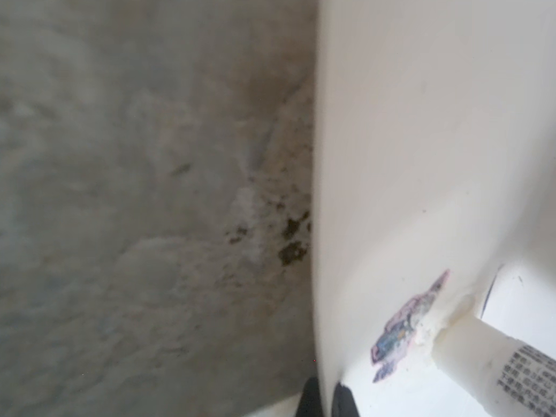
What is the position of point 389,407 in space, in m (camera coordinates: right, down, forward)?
(0.041, 0.066, 0.129)

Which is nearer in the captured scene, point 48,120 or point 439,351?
point 48,120

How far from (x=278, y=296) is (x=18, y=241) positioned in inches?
1.80

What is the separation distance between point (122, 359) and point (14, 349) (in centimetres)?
1.6

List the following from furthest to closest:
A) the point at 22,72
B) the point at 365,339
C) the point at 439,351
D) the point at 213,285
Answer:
the point at 439,351
the point at 365,339
the point at 213,285
the point at 22,72

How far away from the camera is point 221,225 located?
63 mm

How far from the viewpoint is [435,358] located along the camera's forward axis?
124 millimetres

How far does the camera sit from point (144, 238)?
0.190 ft

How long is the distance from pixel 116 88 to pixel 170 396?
0.058 meters

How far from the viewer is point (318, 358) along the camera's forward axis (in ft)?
0.311

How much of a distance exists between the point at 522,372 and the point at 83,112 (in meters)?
0.121

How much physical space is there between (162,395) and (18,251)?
0.133 ft

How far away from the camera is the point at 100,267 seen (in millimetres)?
57

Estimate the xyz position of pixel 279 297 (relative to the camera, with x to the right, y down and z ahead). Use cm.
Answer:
(0.1, 1.8, 7.9)

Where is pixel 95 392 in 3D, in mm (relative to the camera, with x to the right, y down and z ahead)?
(-31, 30, 68)

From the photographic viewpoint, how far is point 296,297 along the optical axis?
8.2 cm

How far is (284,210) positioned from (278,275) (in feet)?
0.048

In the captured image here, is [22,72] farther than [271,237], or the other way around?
[271,237]

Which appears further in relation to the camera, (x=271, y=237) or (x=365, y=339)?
(x=365, y=339)

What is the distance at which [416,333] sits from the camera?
4.42 inches

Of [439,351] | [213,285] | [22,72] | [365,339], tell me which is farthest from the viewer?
[439,351]

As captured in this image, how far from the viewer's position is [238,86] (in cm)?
5.3

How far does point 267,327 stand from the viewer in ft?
0.268
